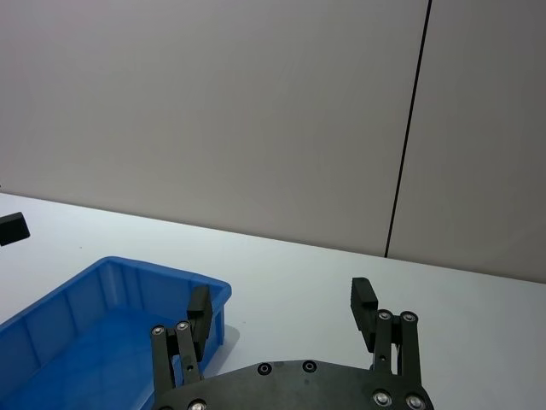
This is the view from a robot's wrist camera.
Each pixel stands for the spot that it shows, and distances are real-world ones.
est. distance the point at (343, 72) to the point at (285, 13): 11.6 cm
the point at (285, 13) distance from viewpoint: 47.1 cm
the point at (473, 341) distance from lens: 40.3 cm
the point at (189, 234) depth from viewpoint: 62.4 cm
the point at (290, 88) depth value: 51.2 cm
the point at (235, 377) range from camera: 10.0 cm
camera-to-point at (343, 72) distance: 47.9 cm
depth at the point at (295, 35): 47.9 cm
